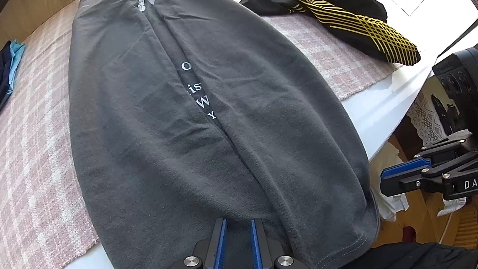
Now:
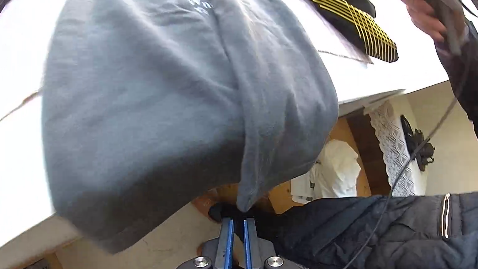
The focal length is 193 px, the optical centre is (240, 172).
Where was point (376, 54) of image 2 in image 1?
[398, 61]
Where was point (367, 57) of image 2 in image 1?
[390, 66]
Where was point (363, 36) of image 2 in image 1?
[382, 49]
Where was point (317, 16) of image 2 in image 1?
[331, 41]
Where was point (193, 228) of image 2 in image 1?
hidden
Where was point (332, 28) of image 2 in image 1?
[350, 49]
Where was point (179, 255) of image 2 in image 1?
out of view
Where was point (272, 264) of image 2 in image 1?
on the gripper
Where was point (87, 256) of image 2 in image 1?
out of view
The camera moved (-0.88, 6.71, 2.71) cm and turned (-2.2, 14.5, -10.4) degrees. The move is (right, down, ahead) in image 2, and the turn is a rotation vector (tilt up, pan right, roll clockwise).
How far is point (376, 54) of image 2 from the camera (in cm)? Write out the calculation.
Same point in image 1: (398, 61)
Lens distortion: too large to triangulate
Depth by eye ≈ 25.1 cm
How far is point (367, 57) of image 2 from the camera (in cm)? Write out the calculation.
Same point in image 1: (390, 66)
Lens distortion: too large to triangulate
Depth by eye ≈ 26.9 cm
